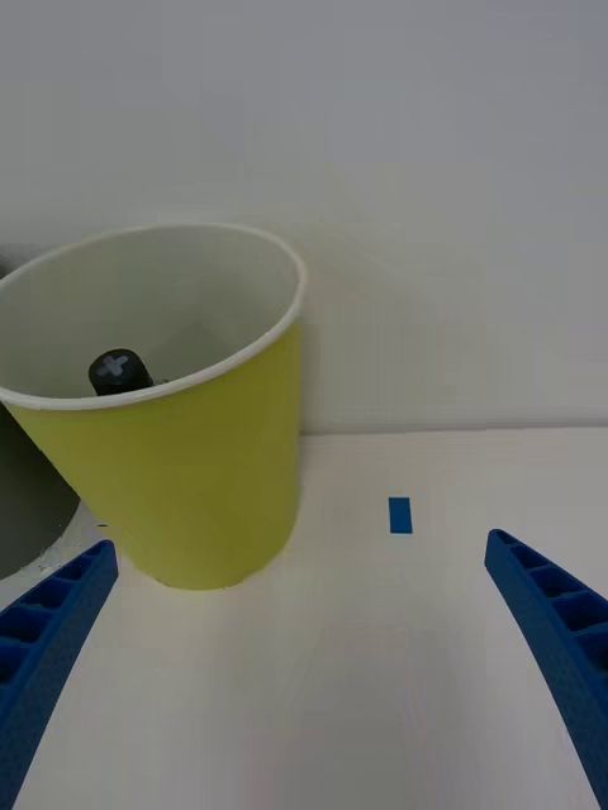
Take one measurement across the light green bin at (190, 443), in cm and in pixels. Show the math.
Real size ≈ 27.7 cm
Edge pixels: (153, 227), (153, 579)
Apparent size = 579 - 227 = 352 px
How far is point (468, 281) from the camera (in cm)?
39.6
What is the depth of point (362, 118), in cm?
31.6
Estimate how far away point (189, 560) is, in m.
0.362
